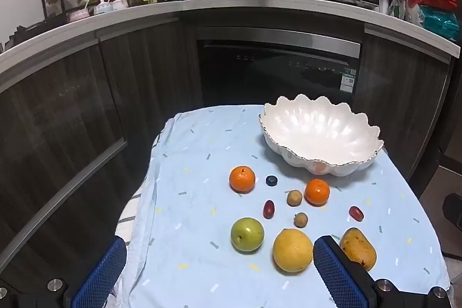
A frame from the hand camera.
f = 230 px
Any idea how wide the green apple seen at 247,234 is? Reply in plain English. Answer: 4.7 cm wide.
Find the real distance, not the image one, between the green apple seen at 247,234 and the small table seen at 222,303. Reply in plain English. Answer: That's roughly 10.0 cm.
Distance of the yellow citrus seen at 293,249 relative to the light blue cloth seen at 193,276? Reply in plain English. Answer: Close to 13.9 cm.
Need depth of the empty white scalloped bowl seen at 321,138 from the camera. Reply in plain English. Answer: It's about 51.4 cm away.
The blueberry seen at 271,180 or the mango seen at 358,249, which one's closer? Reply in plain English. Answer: the mango
